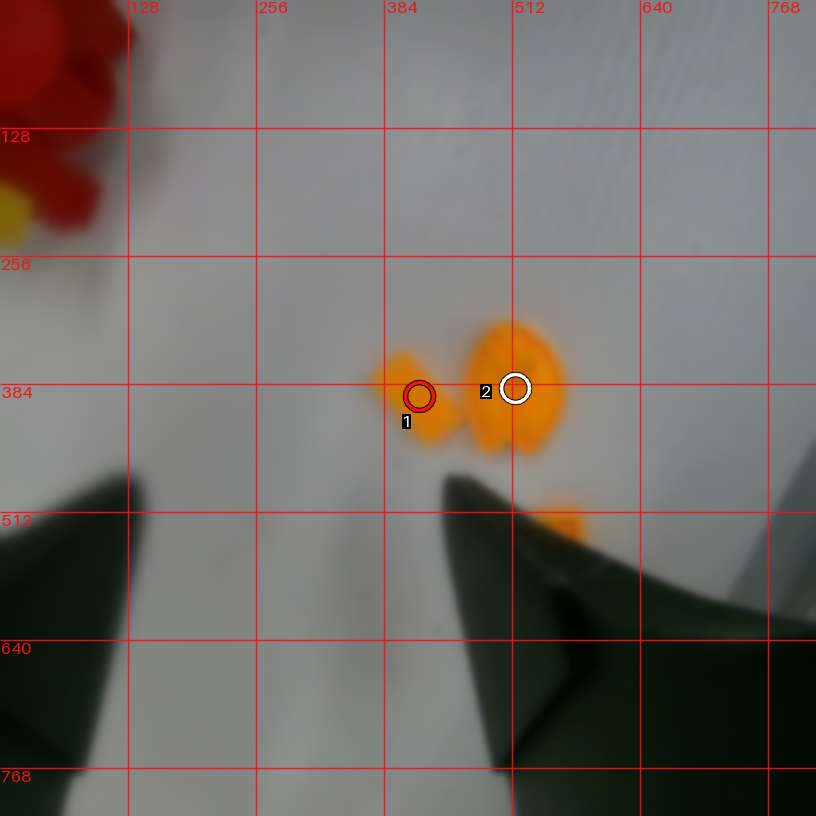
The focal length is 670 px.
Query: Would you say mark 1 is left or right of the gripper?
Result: right
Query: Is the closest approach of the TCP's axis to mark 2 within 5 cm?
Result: no
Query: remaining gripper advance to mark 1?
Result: approximately 6.8 cm
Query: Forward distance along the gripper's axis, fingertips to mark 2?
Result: approximately 6.3 cm
